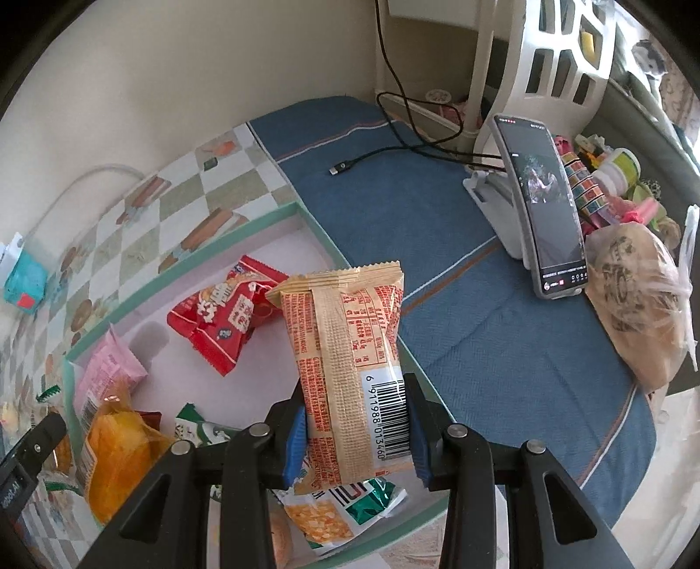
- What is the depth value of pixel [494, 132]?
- 167 mm
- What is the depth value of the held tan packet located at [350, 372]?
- 97 mm
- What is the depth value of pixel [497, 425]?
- 152 mm
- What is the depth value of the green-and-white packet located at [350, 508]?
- 110 mm
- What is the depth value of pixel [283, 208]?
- 198 mm
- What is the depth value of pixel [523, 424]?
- 149 mm
